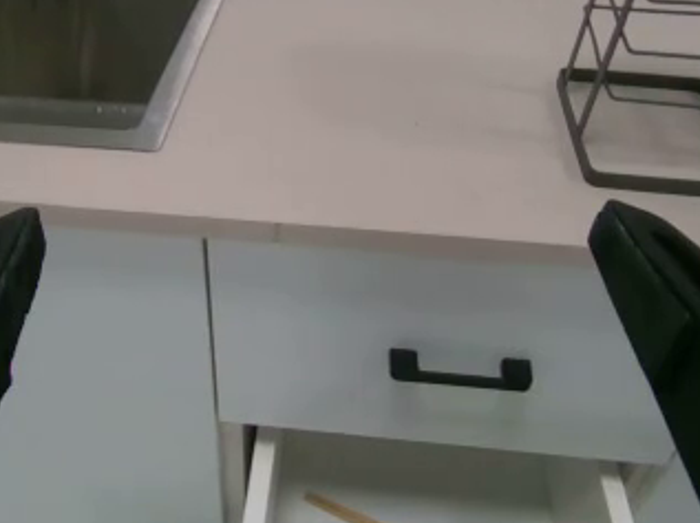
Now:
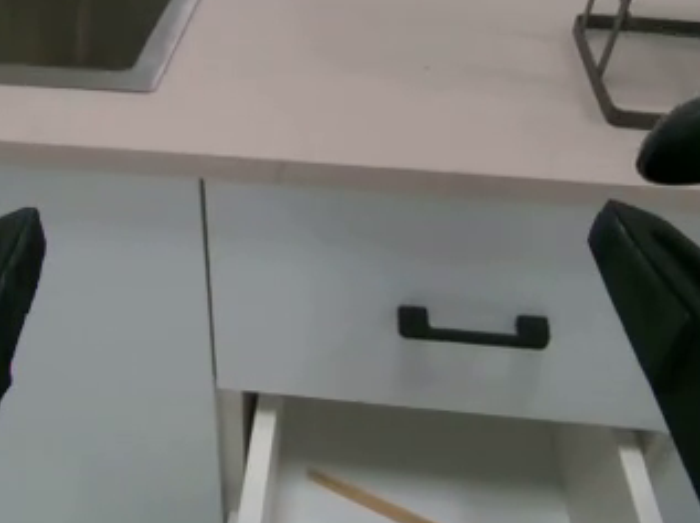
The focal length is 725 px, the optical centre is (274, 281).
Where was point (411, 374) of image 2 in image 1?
[403, 411]
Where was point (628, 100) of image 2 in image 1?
[605, 160]
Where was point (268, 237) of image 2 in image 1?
[266, 288]
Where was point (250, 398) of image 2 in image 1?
[250, 430]
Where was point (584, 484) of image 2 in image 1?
[570, 509]
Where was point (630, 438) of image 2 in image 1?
[612, 468]
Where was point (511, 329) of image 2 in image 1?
[496, 372]
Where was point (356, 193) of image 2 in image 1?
[349, 250]
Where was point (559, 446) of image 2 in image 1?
[547, 471]
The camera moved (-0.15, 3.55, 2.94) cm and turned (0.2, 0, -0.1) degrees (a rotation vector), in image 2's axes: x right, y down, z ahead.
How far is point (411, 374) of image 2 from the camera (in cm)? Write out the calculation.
In image 1: (403, 411)
Lens distortion: small
With the camera's turn undone = (403, 411) rotated by (-0.2, 0, 0.1) degrees = (403, 414)
Parallax in y = 414 − 374 = 40 px
Pixels from centre = 414 − 281 = 133 px
Depth = (focal length × move down − pixels from centre × move ahead) ÷ parallax = (725 × 3.55 − 133 × 2.94) ÷ 40 = (2573.75 − 391.02) ÷ 40 = 2182.73 ÷ 40 = 54.6 cm
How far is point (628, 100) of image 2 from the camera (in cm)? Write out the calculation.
In image 1: (605, 160)
Lens distortion: small
With the camera's turn undone = (605, 160) rotated by (-0.2, 0, 0.1) degrees = (605, 163)
Parallax in y = 163 − 100 = 63 px
Pixels from centre = 163 − 281 = -118 px
Depth = (focal length × move down − pixels from centre × move ahead) ÷ parallax = (725 × 3.55 − (-118) × 2.94) ÷ 63 = (2573.75 − (-346.92)) ÷ 63 = 2920.67 ÷ 63 = 46.4 cm
